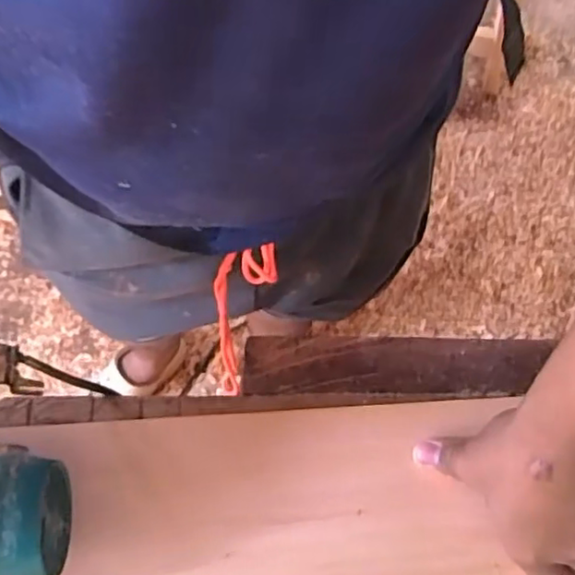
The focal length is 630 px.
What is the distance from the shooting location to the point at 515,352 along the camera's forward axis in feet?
1.605

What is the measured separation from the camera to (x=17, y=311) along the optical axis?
1342 millimetres

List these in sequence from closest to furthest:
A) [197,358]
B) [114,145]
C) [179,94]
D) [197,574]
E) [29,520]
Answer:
[179,94] → [114,145] → [29,520] → [197,574] → [197,358]

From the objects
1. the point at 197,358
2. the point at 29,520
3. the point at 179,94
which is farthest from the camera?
the point at 197,358

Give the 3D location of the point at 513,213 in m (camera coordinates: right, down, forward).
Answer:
(0.504, -0.162, 1.376)

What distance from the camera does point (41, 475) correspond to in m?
0.355

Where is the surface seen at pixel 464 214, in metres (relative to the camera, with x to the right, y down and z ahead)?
(0.392, -0.158, 1.372)

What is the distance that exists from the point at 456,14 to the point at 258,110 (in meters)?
0.084

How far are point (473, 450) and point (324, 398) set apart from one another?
0.131m

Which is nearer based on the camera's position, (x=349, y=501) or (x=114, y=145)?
(x=114, y=145)

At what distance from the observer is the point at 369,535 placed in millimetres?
401

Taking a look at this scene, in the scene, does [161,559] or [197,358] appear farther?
[197,358]

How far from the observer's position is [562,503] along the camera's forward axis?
13.19 inches

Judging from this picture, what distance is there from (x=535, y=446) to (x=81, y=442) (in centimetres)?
30.6

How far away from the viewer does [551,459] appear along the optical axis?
0.320 metres

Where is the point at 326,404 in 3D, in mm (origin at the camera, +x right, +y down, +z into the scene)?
(30, 89, 466)

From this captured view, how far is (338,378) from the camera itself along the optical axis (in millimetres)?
475

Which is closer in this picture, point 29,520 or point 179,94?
point 179,94

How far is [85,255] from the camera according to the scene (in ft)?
1.679

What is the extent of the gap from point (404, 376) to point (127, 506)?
22.0 cm

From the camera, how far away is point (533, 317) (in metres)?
1.194

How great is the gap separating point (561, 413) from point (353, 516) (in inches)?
6.59

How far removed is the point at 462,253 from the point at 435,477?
0.984 metres
